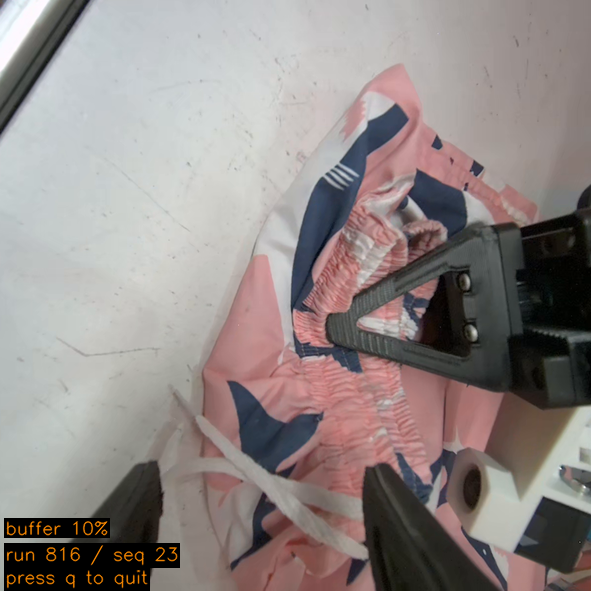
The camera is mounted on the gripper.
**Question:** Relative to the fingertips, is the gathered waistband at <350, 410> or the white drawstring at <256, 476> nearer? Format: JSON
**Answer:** {"value": "white drawstring"}

